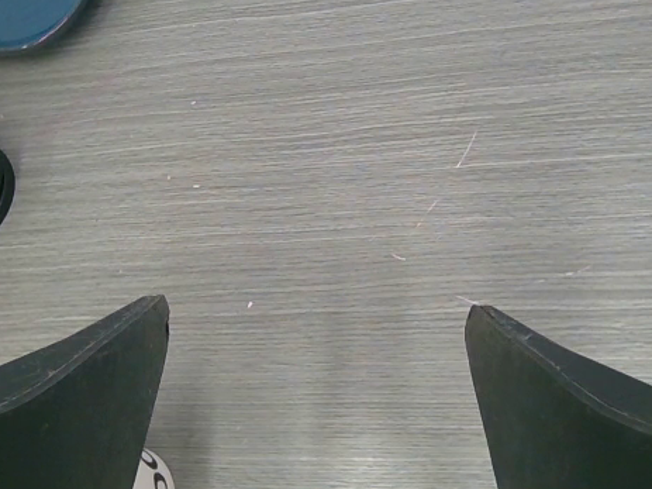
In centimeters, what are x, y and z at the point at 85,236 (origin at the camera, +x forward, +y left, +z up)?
(37.5, 16.5, 0.6)

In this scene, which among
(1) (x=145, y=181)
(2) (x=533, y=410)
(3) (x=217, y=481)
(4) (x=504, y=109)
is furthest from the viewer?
(1) (x=145, y=181)

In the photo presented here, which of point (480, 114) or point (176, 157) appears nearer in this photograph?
point (480, 114)

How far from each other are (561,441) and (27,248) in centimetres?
38.1

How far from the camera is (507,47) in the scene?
0.363m

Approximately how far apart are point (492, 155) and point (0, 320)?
34.1 centimetres

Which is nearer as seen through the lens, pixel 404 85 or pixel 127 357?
pixel 127 357

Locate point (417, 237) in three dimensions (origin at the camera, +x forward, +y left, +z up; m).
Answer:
(0.337, -0.056, 0.004)

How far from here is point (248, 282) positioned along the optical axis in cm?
34.7

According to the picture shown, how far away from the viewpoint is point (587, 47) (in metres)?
0.354

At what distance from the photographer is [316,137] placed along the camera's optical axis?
0.367 metres

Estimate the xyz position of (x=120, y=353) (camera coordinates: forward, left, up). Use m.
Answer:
(0.115, 0.043, -0.023)

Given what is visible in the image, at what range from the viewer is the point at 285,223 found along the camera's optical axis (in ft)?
1.161

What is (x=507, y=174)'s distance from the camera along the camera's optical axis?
0.339 meters

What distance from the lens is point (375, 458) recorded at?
0.305 m

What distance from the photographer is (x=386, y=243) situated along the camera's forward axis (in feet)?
1.114

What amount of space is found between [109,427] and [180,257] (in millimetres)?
256

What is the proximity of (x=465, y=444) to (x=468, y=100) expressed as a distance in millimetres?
211

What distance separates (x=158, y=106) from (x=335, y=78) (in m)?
0.129

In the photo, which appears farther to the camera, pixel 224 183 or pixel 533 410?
pixel 224 183

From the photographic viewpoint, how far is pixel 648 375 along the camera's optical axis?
0.294m

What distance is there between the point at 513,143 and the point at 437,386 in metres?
0.157

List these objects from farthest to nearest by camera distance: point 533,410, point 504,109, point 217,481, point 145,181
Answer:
1. point 145,181
2. point 504,109
3. point 217,481
4. point 533,410
